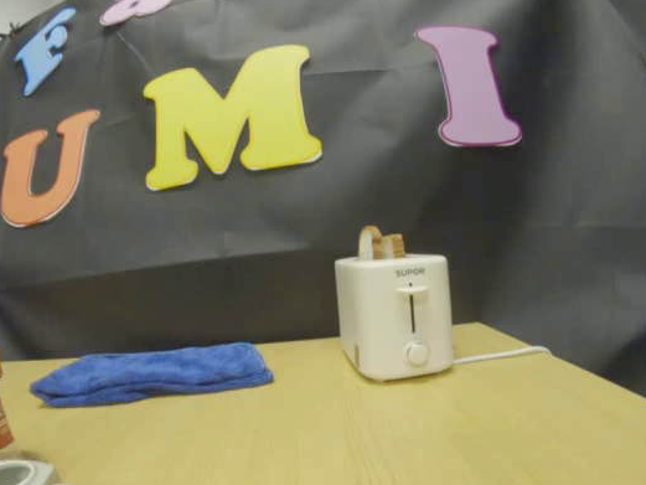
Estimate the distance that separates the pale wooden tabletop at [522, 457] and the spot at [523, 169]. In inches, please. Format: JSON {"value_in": 22.3}
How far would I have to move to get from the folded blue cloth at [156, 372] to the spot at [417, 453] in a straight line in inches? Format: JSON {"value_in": 14.4}
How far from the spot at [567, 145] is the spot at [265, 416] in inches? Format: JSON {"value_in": 27.8}
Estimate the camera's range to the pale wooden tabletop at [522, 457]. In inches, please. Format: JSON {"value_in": 9.3}
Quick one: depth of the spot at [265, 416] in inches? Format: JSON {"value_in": 14.7}
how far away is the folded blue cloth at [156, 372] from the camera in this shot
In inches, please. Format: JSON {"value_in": 18.6}
